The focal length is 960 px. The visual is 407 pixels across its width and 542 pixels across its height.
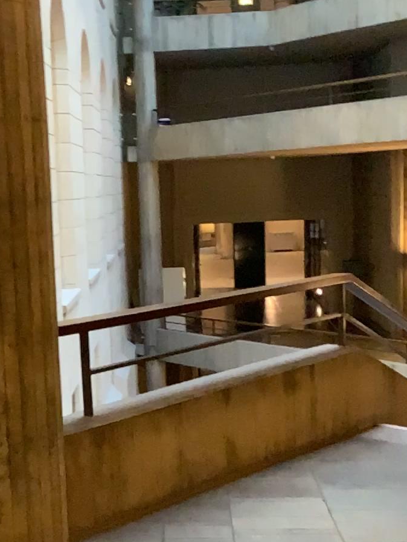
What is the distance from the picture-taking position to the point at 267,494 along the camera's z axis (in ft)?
15.4

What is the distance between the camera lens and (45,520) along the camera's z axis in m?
3.81

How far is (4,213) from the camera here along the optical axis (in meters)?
3.62

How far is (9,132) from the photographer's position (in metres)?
3.59

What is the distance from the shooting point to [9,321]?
3.64 meters

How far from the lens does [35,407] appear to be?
3.73 metres

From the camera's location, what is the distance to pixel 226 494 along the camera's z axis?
472cm
